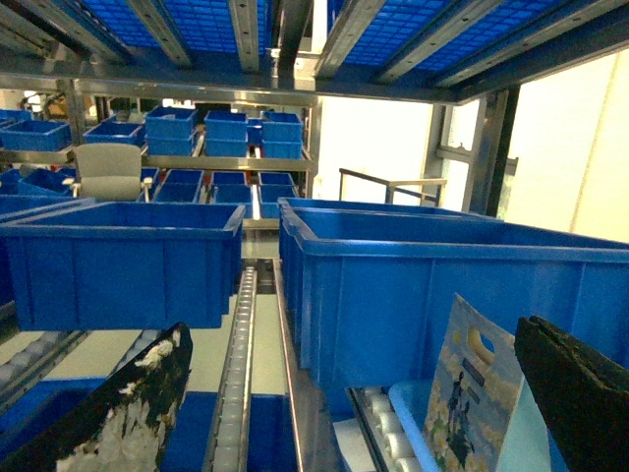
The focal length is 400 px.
- viewer distance to pixel [95, 421]: 6.6 cm
- viewer distance to pixel [118, 428]: 6.9 cm
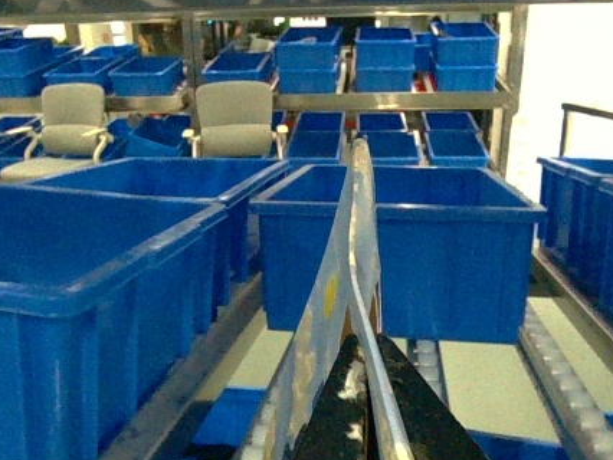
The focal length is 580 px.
- viewer distance to pixel [426, 362]: 69.1 cm
- viewer distance to pixel [478, 269]: 69.8 cm
